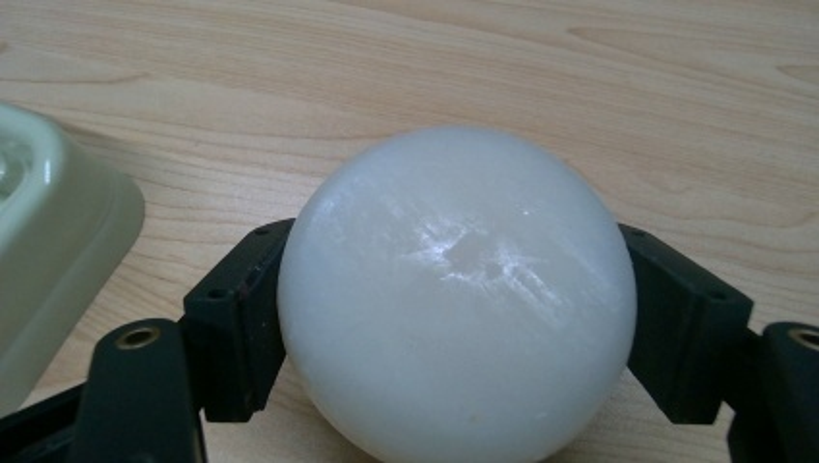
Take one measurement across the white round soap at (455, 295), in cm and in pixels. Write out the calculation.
Physical span ≈ 6.2 cm
Edge pixels: (279, 295), (634, 295)
Apparent span = 634 − 279 = 355 px
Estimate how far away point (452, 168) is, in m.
0.07
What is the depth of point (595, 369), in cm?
6.5
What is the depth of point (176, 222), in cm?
13.4
